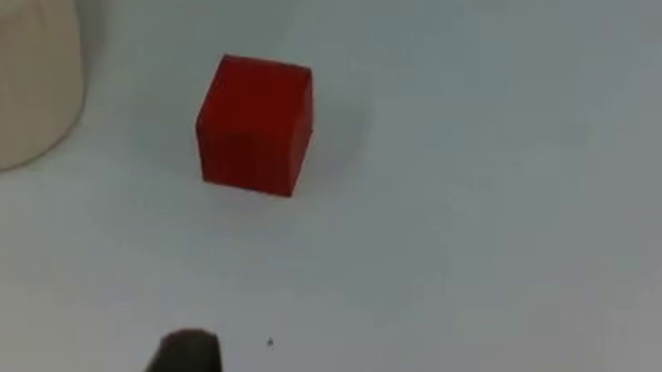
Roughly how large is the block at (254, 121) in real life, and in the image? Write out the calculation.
True span ≈ 6.8 cm
Edges: (242, 187), (266, 61)
Apparent span = √((266 - 242)² + (187 - 61)²) = 128 px
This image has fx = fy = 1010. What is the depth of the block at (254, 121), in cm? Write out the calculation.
Distance from the camera = focal length × true span / apparent span = 1010 × 6.8 / 128 = 53.7 cm
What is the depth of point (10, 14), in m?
0.462
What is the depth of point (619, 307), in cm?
48.6
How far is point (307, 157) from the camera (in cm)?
55.3
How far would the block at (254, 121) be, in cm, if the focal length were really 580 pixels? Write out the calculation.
Distance from the camera = focal length × true span / apparent span = 580 × 6.8 / 128 = 30.8 cm
